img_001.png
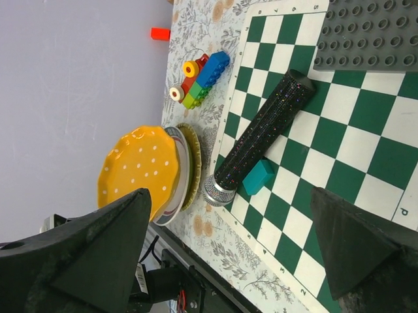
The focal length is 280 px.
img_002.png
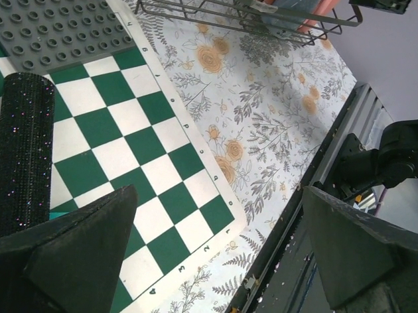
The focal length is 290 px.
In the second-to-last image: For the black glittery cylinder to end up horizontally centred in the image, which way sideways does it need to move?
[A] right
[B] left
B

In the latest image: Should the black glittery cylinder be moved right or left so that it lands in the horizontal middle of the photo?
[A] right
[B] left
A

